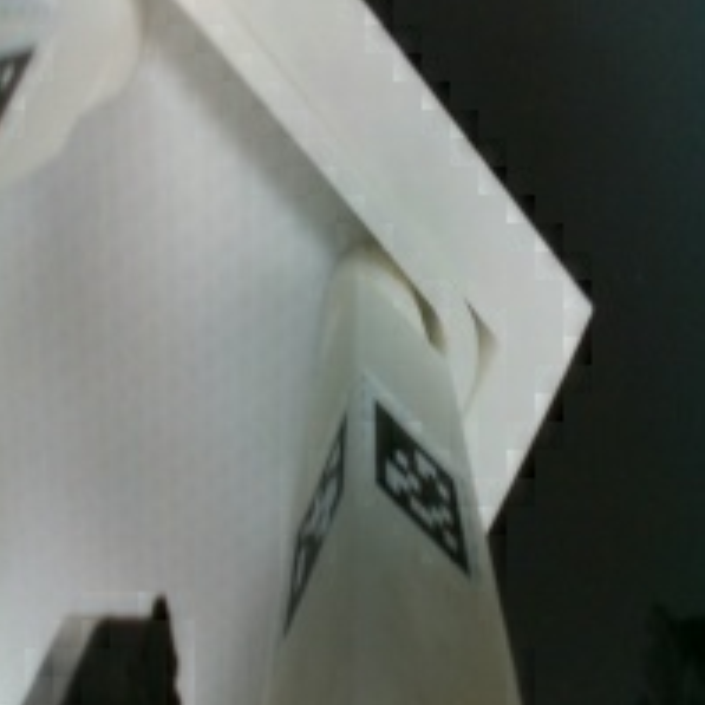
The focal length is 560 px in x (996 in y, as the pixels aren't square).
The Euclidean distance from the surface at column 550, row 363 to the surface at column 44, row 409 measures 16.7 centimeters.
The Euclidean distance from the surface at column 235, row 100 to the surface at column 604, row 487 measures 15.2 centimeters.
The Euclidean distance from the surface at column 529, row 395 to the surface at column 345, row 391 measures 8.0 centimeters.
The surface at column 430, row 628 lies at roughly 7.9 centimeters from the camera.
The camera is separated from the surface at column 529, row 395 by 17.0 centimeters.
The distance between the camera and the surface at column 345, row 391 comes out to 11.3 centimeters.
